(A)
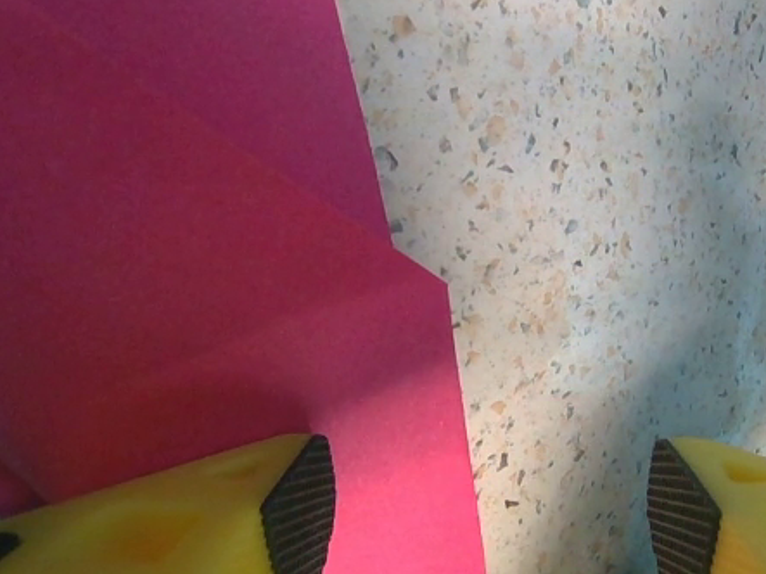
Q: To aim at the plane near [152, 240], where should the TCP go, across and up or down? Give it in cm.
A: Left 3.8 cm; up 3.7 cm
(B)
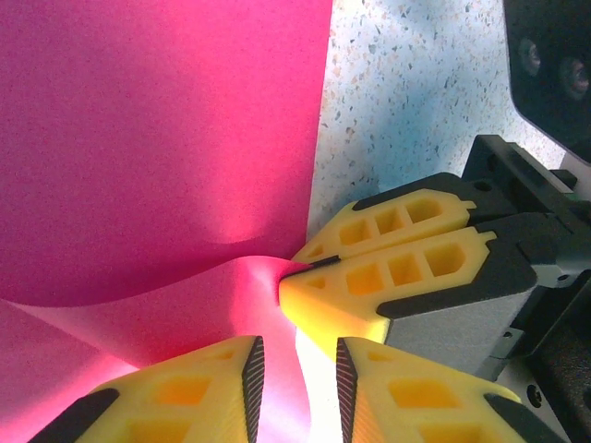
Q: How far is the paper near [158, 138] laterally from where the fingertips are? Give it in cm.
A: Left 3.6 cm
